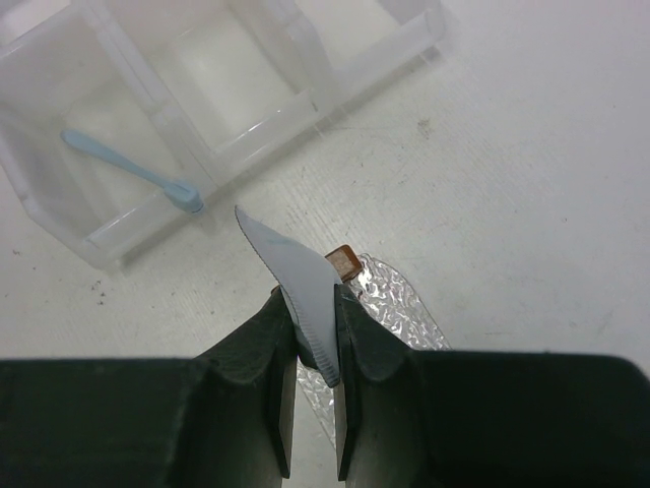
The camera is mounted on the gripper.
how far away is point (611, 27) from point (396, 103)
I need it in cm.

21.1 centimetres

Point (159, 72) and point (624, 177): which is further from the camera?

point (159, 72)

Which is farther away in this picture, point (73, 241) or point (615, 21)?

point (615, 21)

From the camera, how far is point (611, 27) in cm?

36.6 centimetres

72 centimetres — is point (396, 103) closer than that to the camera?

yep

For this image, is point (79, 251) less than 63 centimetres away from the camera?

yep

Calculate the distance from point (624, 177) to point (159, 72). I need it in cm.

43.5 centimetres

